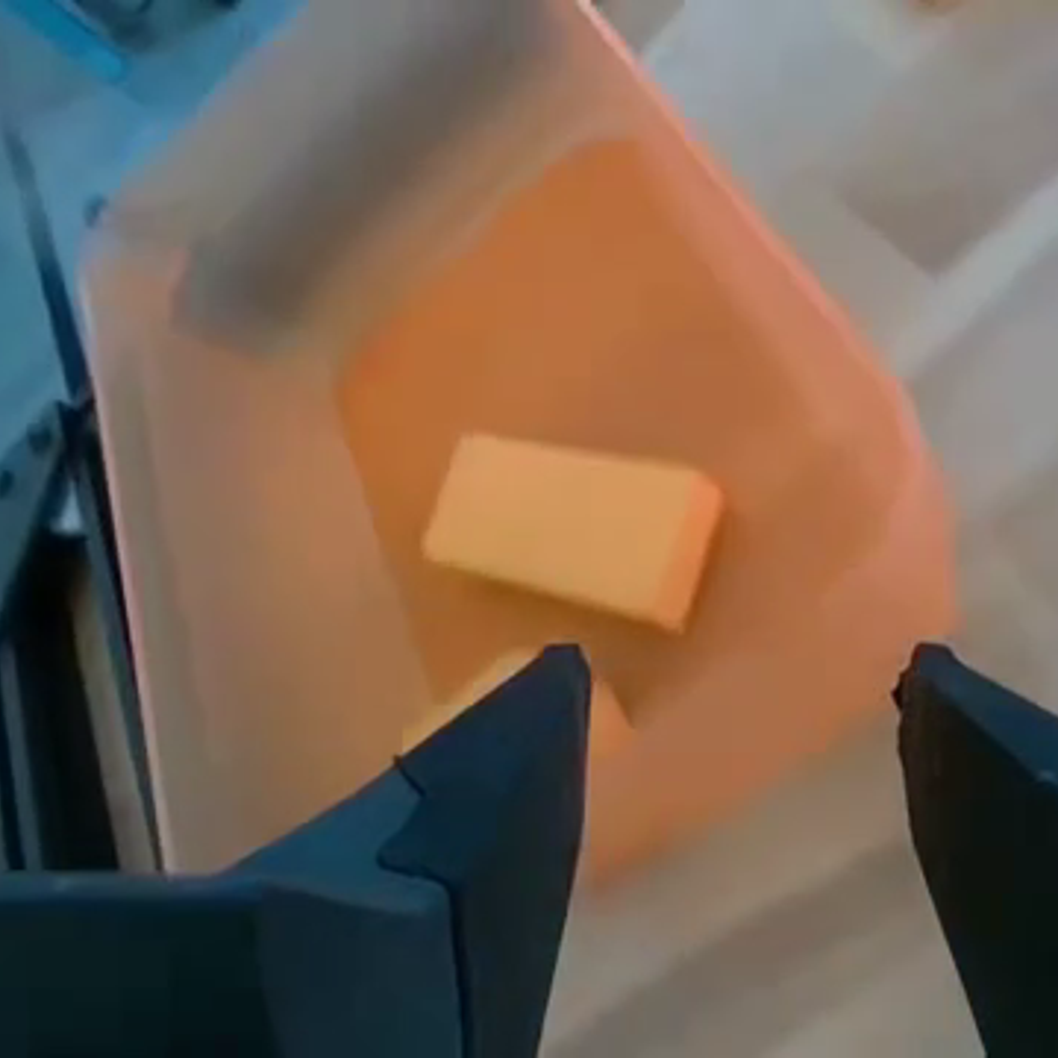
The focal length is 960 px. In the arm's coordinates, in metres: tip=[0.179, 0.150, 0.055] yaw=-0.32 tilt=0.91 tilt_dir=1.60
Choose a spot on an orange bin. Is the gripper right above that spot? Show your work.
Orange bin: pixel (577, 383)
Spot straight below the gripper: (867, 817)
Offset right in the image ≈ -0.057 m
Offset up in the image ≈ 0.105 m
Image right, in the arm's axes = (cos(yaw), sin(yaw)) = (cos(-0.32), sin(-0.32)) = (0.949, -0.315)
Image up, in the arm's axes = (-sin(yaw), cos(yaw)) = (0.315, 0.949)
Move = offset right · image right + offset up · image up = -0.057 · (0.949, -0.315) + 0.105 · (0.315, 0.949) = (-0.021, 0.118) m
Goal = tip + move = (0.179, 0.150) + (-0.021, 0.118) = (0.158, 0.268) m
Distance to move = √((-0.021)² + 0.118²) = 0.120 m
Lined up (within 0.02 m)? 0.120 ≥ 0.02, so no
